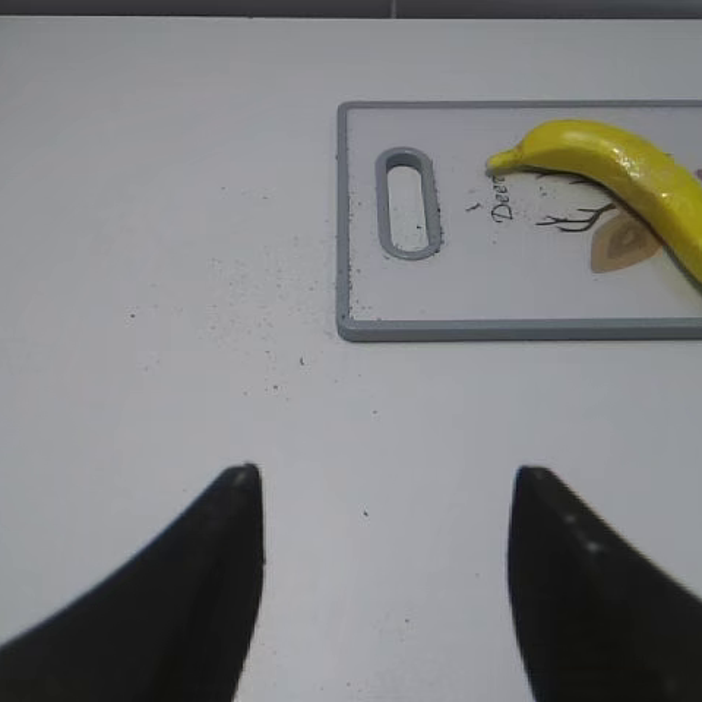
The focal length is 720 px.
Prompt: The cutting board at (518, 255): how far in front of the fingers, along the direction the hand points in cm? Round it.
Response: 34 centimeters forward.

Prompt: In the photo, does the banana appear to the left of the hand? Write 1 for yes and 0 for no.
Response: 0

Prompt: left or right of the jaws: the cutting board
Response: Right, that's it.

Prompt: How much distance separates the camera from the banana in cm? Round it.
Response: Roughly 47 centimeters.

